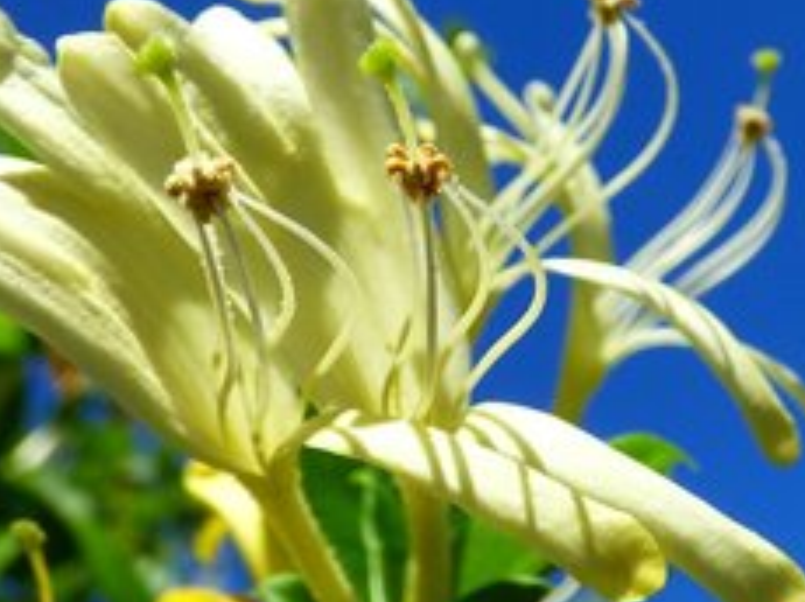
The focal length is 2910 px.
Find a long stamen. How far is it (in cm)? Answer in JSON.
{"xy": [418, 194], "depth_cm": 18.2}
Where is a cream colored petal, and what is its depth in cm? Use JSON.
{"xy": [362, 162], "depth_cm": 18.9}
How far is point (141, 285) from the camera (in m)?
0.18
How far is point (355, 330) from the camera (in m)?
0.19
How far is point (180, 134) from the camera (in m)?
0.18
